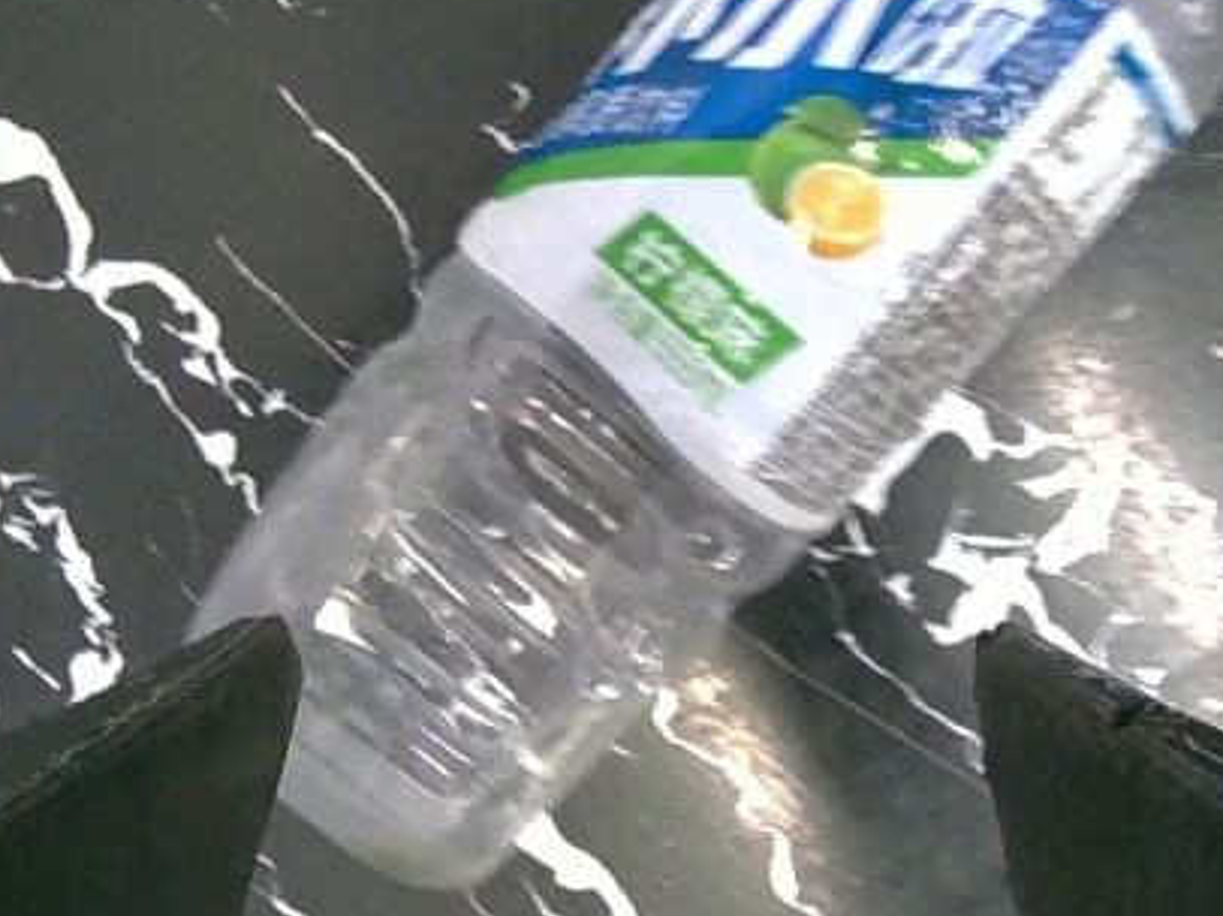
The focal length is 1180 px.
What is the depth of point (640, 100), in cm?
14.3
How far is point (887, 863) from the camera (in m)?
0.22
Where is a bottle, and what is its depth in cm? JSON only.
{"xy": [950, 16], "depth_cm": 13.1}
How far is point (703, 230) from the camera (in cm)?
14.0
